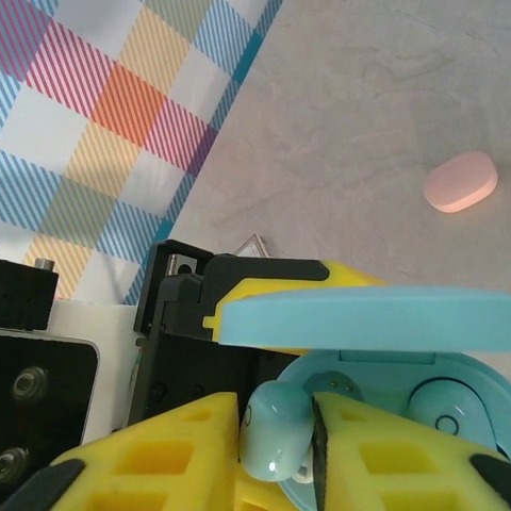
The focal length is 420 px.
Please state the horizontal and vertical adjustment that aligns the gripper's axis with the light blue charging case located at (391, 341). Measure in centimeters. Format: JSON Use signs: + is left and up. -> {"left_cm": -1.6, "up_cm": 3.5}
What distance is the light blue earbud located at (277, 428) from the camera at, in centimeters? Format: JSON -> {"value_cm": 8.4}
